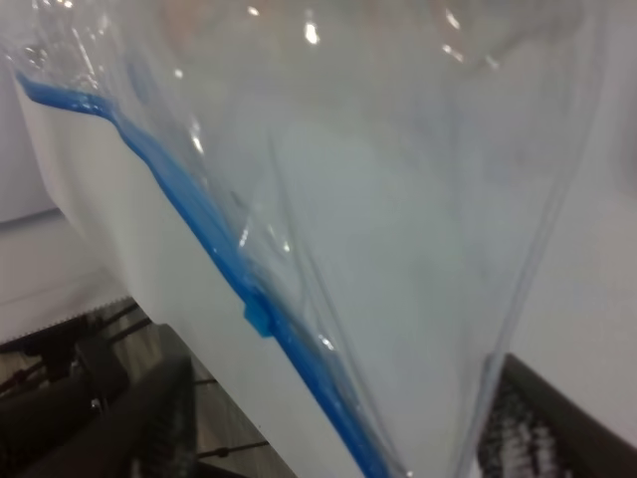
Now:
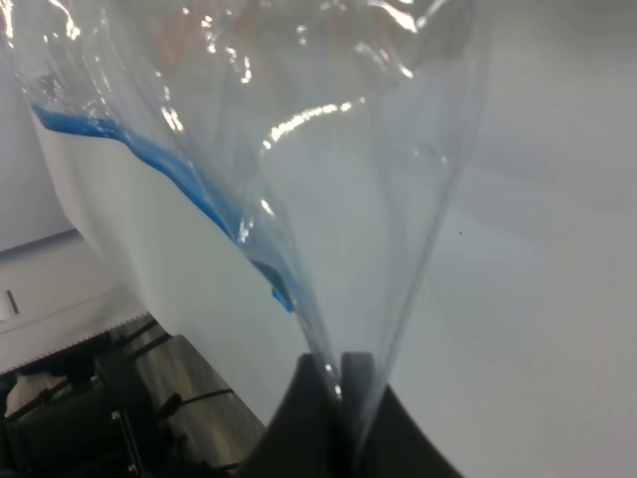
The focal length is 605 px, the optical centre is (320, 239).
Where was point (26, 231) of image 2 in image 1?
[5, 208]
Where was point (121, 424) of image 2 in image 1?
[101, 412]
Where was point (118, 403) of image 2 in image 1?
[98, 391]
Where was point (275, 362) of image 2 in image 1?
[270, 359]
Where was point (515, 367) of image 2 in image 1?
hidden
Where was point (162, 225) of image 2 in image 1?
[153, 209]
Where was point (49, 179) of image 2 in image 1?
[31, 156]
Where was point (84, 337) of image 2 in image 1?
[61, 318]
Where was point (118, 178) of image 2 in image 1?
[107, 158]
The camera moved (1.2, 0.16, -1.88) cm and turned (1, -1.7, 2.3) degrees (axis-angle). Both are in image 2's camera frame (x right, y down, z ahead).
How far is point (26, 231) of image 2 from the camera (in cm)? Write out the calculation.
In image 1: (5, 208)
Lens distortion: small
Without the rotation = (5, 208) rotated by (-1, 1.7, -2.3) degrees = (27, 231)
Disparity in x = 27 - 26 = 1 px, too small to triangulate
Estimated depth ~ 90.6 cm
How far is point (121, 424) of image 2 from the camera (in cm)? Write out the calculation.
In image 1: (101, 412)
Lens distortion: small
Without the rotation = (101, 412) rotated by (-1, 1.7, -2.3) degrees = (127, 430)
Disparity in x = 127 - 121 = 6 px, too small to triangulate
Estimated depth ~ 58.9 cm
